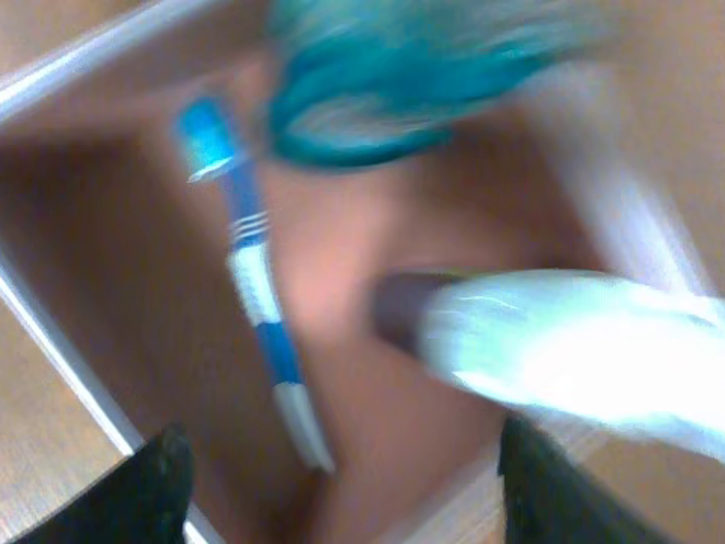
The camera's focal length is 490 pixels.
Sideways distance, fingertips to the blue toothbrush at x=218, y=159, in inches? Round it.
Just about 2 in left.
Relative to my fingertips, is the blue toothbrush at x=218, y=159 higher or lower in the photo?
In the photo, the blue toothbrush at x=218, y=159 appears higher than the fingertips.
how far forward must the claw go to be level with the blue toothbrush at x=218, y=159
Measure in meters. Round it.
Estimated 0.17 m.
